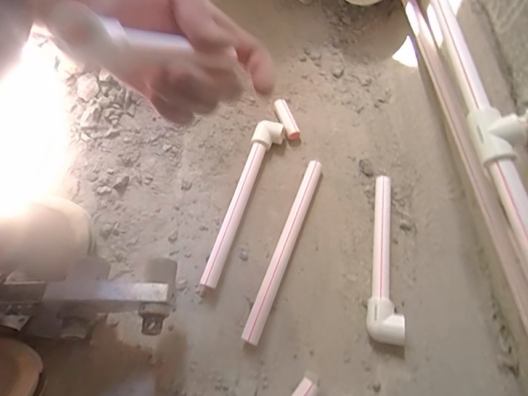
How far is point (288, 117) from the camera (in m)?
0.58
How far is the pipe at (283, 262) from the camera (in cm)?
49.2
